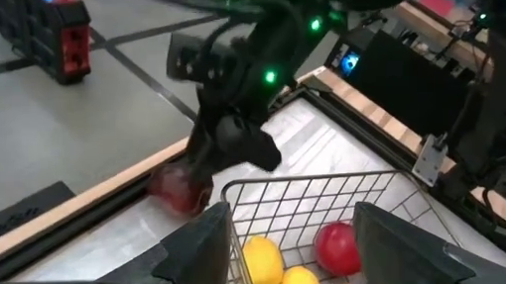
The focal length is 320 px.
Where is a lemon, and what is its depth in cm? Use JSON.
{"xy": [261, 251], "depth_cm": 37.5}
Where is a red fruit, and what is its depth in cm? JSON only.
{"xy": [335, 246], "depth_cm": 40.2}
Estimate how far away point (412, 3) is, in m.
1.83
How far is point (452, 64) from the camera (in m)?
1.73
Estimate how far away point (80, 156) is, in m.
1.38
